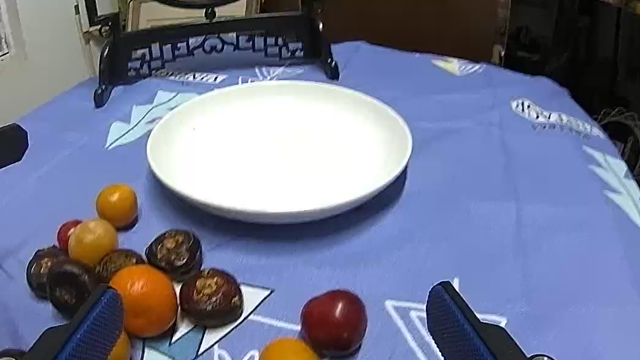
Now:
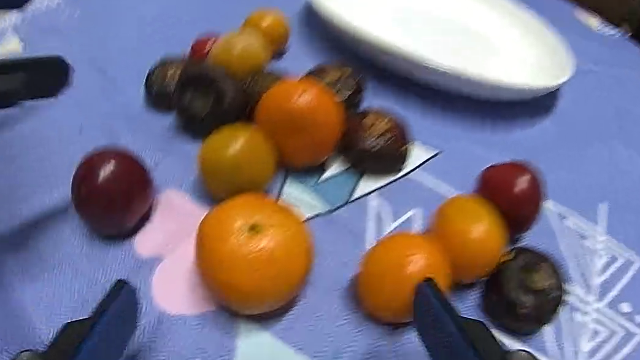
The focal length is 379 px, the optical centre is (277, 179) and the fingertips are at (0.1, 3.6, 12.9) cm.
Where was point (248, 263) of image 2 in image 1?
out of view
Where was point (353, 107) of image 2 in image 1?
[192, 270]
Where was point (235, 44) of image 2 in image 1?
[85, 237]
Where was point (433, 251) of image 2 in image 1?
out of view
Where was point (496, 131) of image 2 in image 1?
[337, 243]
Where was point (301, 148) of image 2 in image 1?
[146, 326]
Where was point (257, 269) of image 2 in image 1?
out of view
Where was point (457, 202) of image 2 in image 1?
[272, 348]
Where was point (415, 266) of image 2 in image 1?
out of view
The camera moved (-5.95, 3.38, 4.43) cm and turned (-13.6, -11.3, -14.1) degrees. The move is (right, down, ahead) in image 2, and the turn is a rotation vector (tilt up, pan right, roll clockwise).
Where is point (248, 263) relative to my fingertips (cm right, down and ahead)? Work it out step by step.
In image 1: out of view, so can't triangulate
Depth: about 12.7 cm
Right of the camera = (x - centre x) * depth / focal length = (248 - 277) * 12.7 / 379 = -1.0 cm
Down from the camera = (y - centre y) * depth / focal length = (263 - 179) * 12.7 / 379 = 2.8 cm
Offset = (right, down, depth) - fingertips = (-1.0, 2.8, 12.7) - (0.1, 3.6, 12.9) = (-1.1, -0.8, -0.2) cm
Would the fingertips close on that exact spot? yes
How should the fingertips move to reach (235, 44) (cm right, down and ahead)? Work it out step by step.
In image 1: (85, 237)
Lens distortion: too large to triangulate
Depth: about 22.2 cm
Right of the camera: about -2.5 cm
Down from the camera: about -8.3 cm
Offset = (right, down, depth) - fingertips = (-2.5, -8.3, 22.2) - (0.1, 3.6, 12.9) = (-2.6, -11.9, 9.3) cm
Would the fingertips close on that exact spot? no
